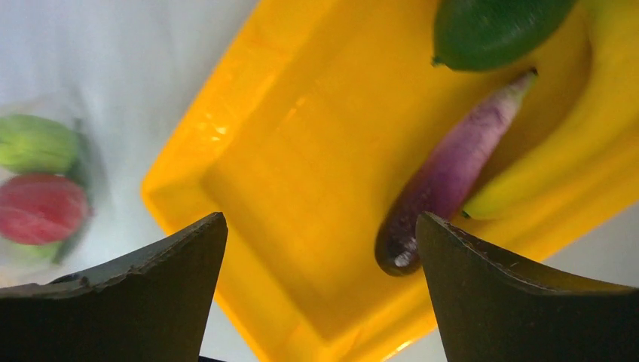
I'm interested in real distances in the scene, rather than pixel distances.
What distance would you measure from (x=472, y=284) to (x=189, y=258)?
3.53 inches

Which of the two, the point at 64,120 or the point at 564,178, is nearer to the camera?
the point at 564,178

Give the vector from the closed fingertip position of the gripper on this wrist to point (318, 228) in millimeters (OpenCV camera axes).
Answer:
(-3, 25, 150)

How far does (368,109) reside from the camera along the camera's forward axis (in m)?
0.266

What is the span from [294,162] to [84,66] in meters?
0.320

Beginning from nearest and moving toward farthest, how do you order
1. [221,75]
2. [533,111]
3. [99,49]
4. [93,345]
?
1. [93,345]
2. [533,111]
3. [221,75]
4. [99,49]

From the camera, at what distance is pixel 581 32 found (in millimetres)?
202

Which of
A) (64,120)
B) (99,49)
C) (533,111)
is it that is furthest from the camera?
(64,120)

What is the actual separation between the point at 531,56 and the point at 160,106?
1.161 ft

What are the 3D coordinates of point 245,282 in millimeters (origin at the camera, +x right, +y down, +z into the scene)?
(-72, 94, 303)

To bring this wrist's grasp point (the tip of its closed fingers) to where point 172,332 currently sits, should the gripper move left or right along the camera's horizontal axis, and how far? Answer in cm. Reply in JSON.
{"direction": "left", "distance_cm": 4.4}

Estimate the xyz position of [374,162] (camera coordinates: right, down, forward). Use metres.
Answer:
(0.043, -0.017, 0.270)

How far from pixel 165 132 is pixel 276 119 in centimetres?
14.8

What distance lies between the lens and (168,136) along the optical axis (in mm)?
363

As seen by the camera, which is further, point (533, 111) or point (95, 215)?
point (95, 215)

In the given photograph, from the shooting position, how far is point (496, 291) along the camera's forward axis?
0.082 metres

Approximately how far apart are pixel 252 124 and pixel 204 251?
209 millimetres

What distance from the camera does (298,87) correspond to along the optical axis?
0.944 ft

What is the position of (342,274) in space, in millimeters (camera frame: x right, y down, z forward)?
(19, 84, 296)

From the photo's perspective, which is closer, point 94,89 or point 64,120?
point 94,89

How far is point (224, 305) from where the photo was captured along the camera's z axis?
0.278 meters

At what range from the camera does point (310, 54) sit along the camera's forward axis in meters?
0.279

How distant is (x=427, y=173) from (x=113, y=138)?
14.95 inches

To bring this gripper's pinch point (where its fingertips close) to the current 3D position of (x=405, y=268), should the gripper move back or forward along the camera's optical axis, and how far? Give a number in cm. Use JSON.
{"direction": "forward", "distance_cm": 8.6}

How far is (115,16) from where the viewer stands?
37.1 centimetres

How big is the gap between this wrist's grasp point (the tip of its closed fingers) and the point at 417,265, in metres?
0.118

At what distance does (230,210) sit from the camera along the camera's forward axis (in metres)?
0.337
